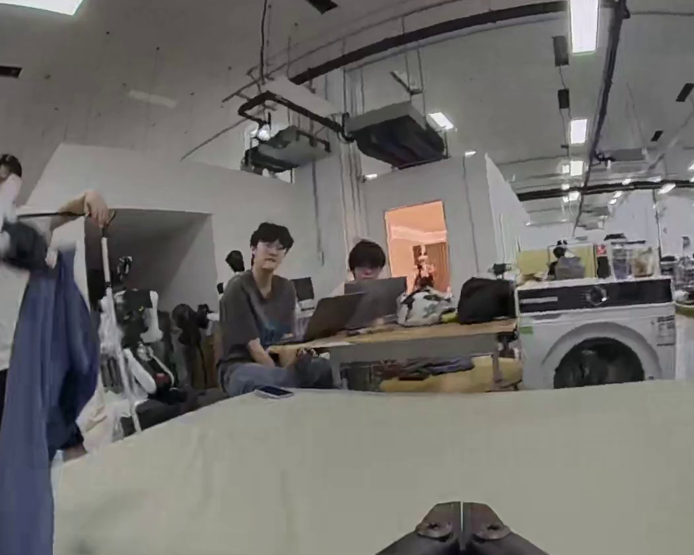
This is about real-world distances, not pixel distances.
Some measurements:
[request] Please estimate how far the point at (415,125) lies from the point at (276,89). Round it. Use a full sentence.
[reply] The straight-line distance between the point at (415,125) and the point at (276,89) is 2.19 m.
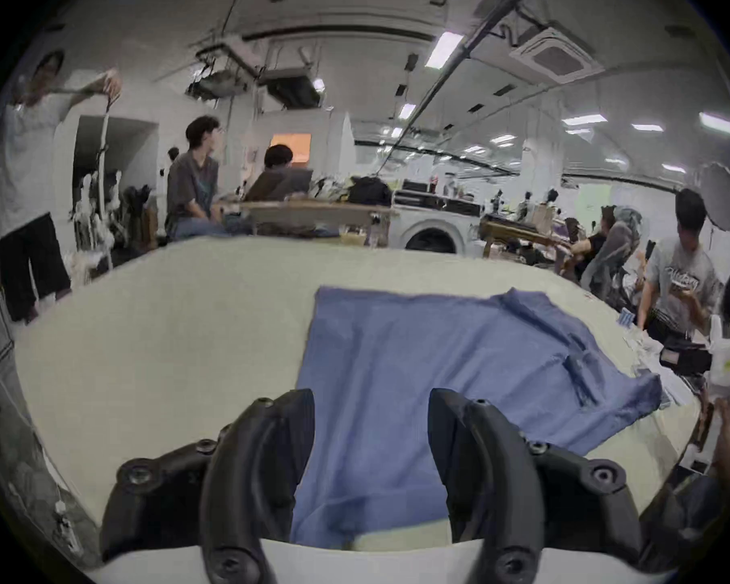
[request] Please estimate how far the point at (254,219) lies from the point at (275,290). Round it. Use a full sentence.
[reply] The straight-line distance between the point at (254,219) and the point at (275,290) is 1.13 m.
